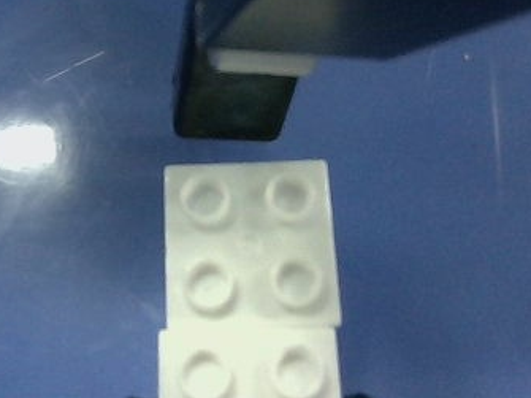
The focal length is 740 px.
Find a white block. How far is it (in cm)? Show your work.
Position in the image: (248, 224)
Endpoints: (167, 246), (333, 243)
Size in the image = √((333 − 167)² + (246 − 243)²) = 166 px
Actual size ≈ 3.1 cm
Depth = focal length × actual size / size in the image = 740 × 3.1 / 166 = 13.8 cm
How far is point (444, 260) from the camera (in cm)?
15.6
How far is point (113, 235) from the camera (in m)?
0.162
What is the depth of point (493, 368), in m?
0.148
